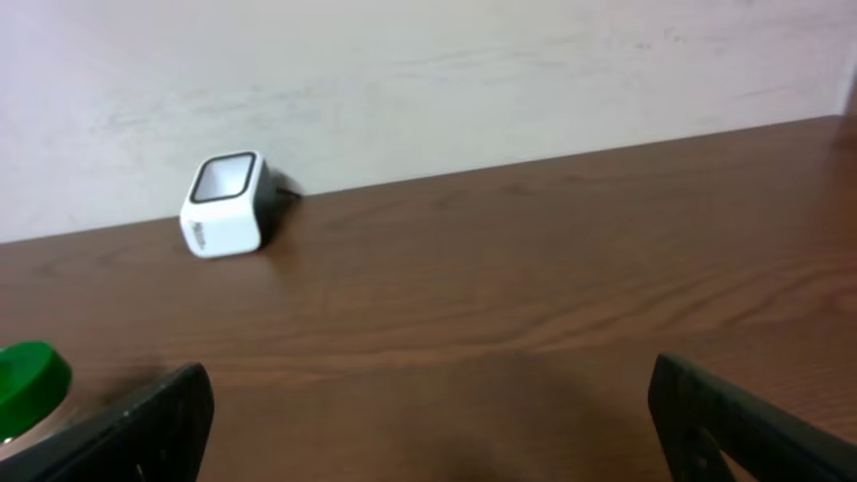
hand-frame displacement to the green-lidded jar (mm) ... left by 215, down by 115, forward by 108
